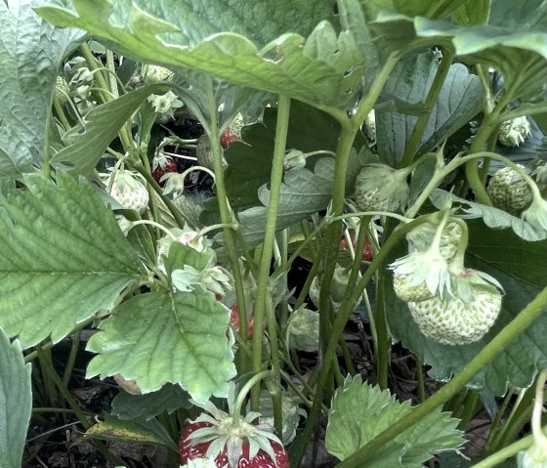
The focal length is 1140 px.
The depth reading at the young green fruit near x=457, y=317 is 16.5 inches.
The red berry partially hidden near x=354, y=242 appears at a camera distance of 25.4 inches.
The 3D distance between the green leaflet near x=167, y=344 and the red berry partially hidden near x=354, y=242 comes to 10.5 inches.
